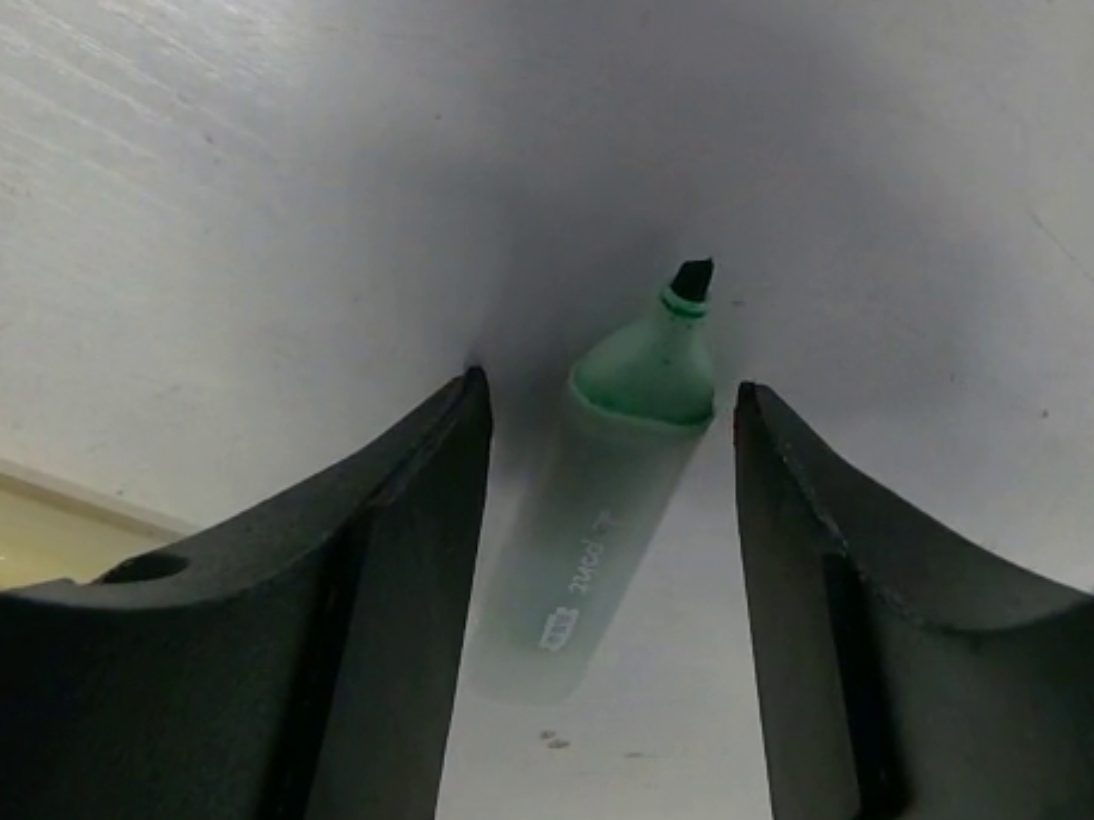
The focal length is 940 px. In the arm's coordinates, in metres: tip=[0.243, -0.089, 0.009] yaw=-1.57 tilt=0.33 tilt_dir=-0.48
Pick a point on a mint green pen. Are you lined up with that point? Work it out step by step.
Mint green pen: at (636, 412)
Spot straight below the gripper: (614, 399)
Error right in the image ≈ 0.003 m
Error up in the image ≈ 0.001 m
Image right, in the arm's axes = (cos(yaw), sin(yaw)) = (cos(-1.57), sin(-1.57)) = (0.001, -1.000)
Image up, in the arm's axes = (-sin(yaw), cos(yaw)) = (1.000, 0.001)
Move = error right * image right + error up * image up = 0.003 * (0.001, -1.000) + 0.001 * (1.000, 0.001) = (0.001, -0.003) m
New position = tip + move = (0.243, -0.089) + (0.001, -0.003) = (0.244, -0.092) m
Distance to move = sqrt(0.001^2 + (-0.003)^2) = 0.003 m
Lined up (within 0.02 m)? 0.003 < 0.02, so yes
